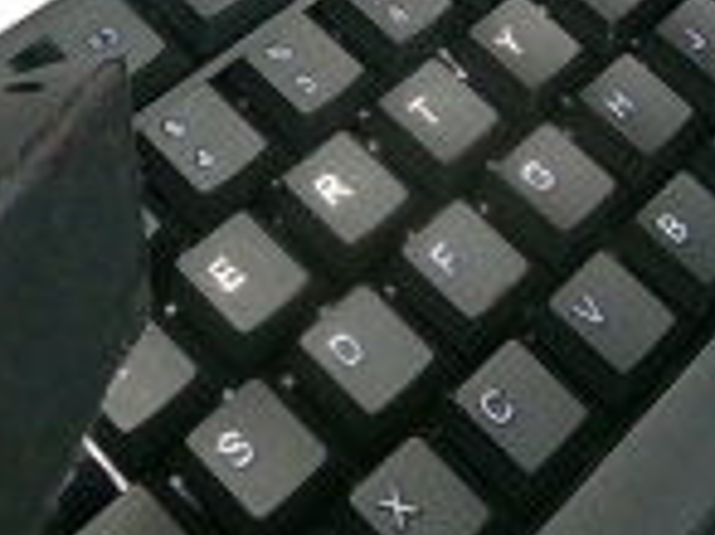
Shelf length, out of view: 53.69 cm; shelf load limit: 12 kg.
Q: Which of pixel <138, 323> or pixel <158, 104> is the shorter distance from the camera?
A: pixel <138, 323>
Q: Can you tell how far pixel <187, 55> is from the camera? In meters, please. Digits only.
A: 0.158
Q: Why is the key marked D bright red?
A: It isn't red; it's dark grey.
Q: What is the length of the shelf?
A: 53.69 cm
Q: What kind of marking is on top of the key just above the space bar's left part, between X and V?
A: It has a pale letter C printed on it.
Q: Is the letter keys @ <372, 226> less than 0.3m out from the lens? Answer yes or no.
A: yes
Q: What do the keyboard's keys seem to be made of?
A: They seem to be made of plastic.
